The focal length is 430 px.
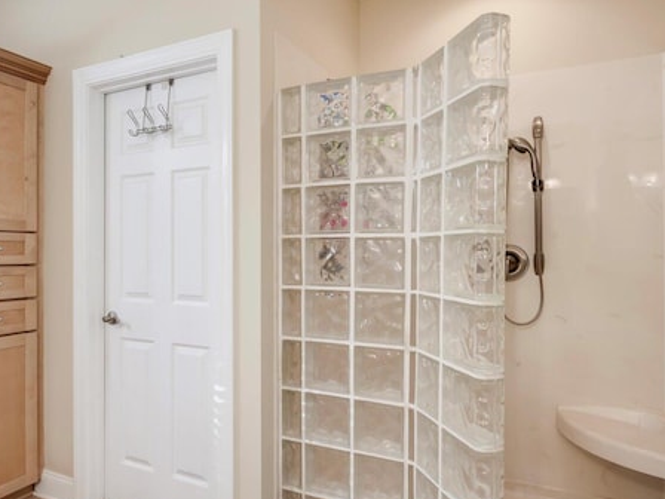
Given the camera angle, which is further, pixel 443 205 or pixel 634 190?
pixel 634 190

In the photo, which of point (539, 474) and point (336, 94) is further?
point (539, 474)

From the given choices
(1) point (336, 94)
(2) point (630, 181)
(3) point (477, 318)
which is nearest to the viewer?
(3) point (477, 318)

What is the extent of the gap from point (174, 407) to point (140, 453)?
0.34 metres

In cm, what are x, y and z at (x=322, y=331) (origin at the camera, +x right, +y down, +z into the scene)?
(-4, 35, 182)

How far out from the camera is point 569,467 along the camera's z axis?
87.5 inches

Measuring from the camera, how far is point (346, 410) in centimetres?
179

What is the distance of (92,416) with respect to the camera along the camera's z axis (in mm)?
2205

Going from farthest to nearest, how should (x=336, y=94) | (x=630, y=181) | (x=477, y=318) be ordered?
(x=630, y=181) > (x=336, y=94) > (x=477, y=318)

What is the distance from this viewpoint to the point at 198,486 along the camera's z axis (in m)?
2.01

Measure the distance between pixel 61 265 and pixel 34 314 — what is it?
0.32 m

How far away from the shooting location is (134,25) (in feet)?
6.74

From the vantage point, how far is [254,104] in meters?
1.77

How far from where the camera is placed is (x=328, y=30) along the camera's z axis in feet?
7.67

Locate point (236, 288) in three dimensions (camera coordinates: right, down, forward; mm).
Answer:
(-401, 164, 1805)

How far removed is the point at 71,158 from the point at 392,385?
1.95 meters

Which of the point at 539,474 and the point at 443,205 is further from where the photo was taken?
the point at 539,474

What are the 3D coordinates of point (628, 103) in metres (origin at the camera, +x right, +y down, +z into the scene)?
(1.47, -0.73, 2.09)

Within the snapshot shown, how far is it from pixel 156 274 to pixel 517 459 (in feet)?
7.02

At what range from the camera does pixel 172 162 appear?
6.74 ft

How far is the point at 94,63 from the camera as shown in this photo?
7.11 ft

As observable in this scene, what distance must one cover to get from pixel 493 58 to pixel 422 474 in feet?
4.88

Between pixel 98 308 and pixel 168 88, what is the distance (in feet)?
3.85
